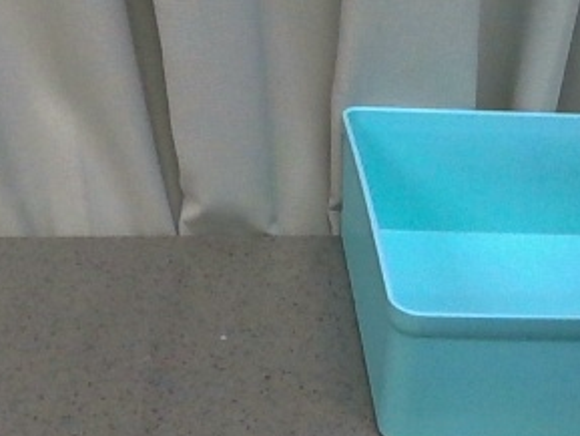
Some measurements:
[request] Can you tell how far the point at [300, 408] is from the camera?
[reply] 0.465 m
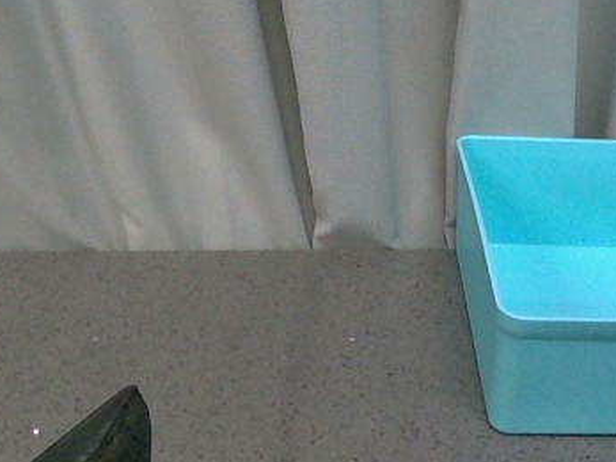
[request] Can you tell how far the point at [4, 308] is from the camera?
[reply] 0.564 m
